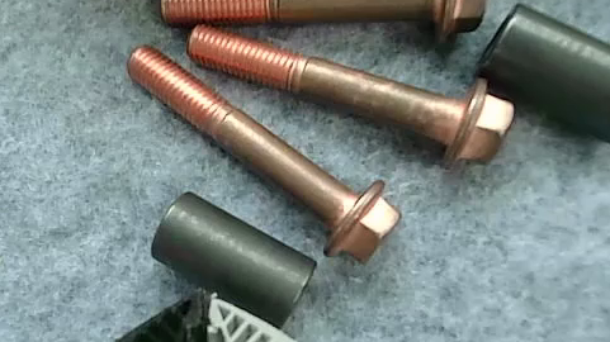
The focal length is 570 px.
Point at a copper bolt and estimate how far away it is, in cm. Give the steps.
Pixel: (473, 124)
Edge pixels: (237, 77), (507, 129)
Apparent size = √((507 - 237)² + (129 - 77)²) = 275 px
True size ≈ 6.3 cm
Depth = focal length · true size / apparent size = 570 · 6.3 / 275 = 13.1 cm
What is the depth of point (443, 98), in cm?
12.6
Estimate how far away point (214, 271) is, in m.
0.125
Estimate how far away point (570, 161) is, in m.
0.131
